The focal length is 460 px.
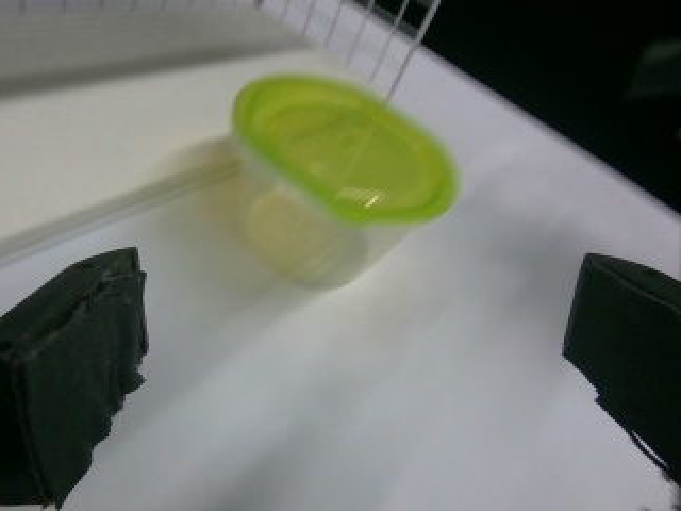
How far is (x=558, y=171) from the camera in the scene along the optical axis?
446 millimetres

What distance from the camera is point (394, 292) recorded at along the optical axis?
24.2 cm

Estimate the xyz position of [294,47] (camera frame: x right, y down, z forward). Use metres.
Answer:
(-0.038, -0.169, 0.374)

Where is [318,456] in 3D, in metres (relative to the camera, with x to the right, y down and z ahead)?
(-0.008, 0.073, 0.166)

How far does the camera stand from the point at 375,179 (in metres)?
0.217

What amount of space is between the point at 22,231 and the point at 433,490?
0.182 metres

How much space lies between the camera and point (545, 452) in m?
0.208

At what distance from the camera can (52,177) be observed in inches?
7.34

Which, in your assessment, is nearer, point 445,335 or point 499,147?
point 445,335

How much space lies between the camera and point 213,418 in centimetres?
16.0

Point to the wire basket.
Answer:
(394, 33)

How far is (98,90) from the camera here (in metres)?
0.238

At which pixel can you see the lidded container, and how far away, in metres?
(345, 175), 0.215 metres

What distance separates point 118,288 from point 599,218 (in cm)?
42.0

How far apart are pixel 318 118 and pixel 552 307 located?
18.1 centimetres

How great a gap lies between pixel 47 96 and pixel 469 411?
0.250 m

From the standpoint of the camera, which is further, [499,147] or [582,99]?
[582,99]

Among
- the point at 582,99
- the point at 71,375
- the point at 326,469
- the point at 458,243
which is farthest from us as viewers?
the point at 582,99

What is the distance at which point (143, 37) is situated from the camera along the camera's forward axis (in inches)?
11.52
